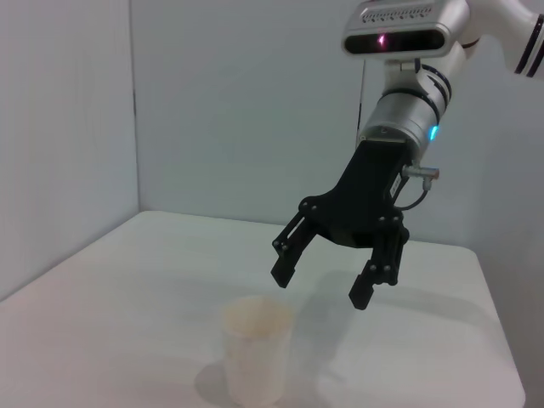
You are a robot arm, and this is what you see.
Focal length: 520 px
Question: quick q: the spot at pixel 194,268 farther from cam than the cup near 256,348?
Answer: yes

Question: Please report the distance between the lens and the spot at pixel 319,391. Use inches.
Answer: Roughly 19.7 inches.

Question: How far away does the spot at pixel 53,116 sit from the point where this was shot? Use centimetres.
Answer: Depth: 70.0 centimetres.

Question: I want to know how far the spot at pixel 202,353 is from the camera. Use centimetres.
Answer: 54.9 centimetres from the camera.

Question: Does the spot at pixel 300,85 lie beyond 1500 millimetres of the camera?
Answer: no

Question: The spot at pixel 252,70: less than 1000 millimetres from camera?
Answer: yes

